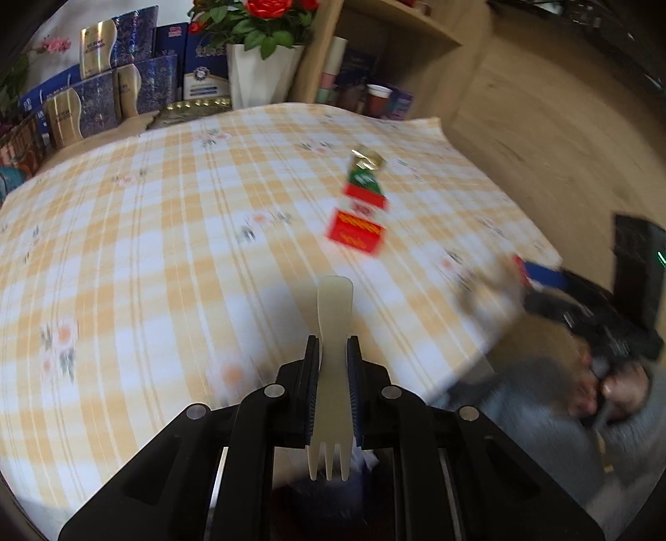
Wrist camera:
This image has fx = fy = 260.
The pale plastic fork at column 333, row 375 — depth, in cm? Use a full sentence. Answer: In camera coordinates, the pale plastic fork at column 333, row 375 has a depth of 11.9 centimetres.
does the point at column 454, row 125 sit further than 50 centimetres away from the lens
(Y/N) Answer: Y
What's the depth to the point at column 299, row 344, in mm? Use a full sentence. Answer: The depth of the point at column 299, row 344 is 195 millimetres.
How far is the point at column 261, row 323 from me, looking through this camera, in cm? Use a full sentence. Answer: In camera coordinates, the point at column 261, row 323 has a depth of 19.7 centimetres.
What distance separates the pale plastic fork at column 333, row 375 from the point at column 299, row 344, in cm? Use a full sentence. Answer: The distance separating the pale plastic fork at column 333, row 375 and the point at column 299, row 344 is roughly 8.1 centimetres.
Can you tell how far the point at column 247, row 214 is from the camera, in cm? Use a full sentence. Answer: In this image, the depth of the point at column 247, row 214 is roughly 26.4 centimetres.
